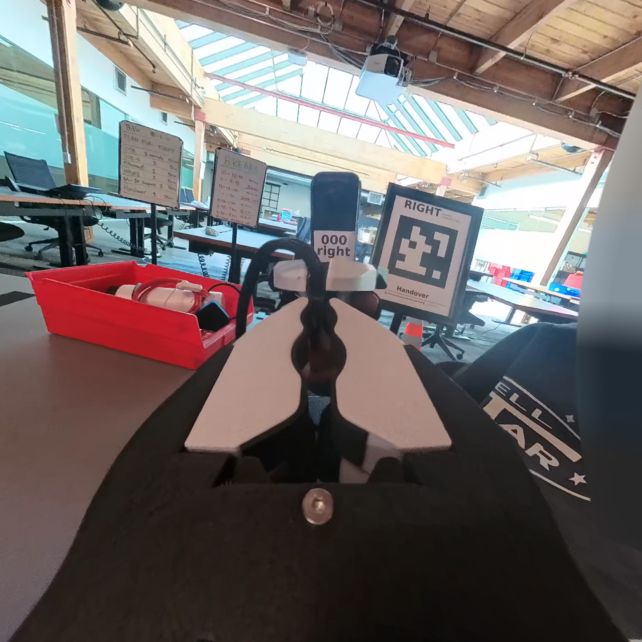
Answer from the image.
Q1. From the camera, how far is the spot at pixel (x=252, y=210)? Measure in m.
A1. 1.45 meters

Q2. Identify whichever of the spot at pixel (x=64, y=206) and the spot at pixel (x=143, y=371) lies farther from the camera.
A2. the spot at pixel (x=64, y=206)

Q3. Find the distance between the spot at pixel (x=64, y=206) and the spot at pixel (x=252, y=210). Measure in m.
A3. 1.92 meters

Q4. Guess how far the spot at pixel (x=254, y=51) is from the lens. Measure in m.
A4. 4.58 meters

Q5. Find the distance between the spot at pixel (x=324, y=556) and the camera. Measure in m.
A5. 0.04 meters

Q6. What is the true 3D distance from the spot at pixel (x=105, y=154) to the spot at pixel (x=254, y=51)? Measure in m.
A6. 3.18 meters

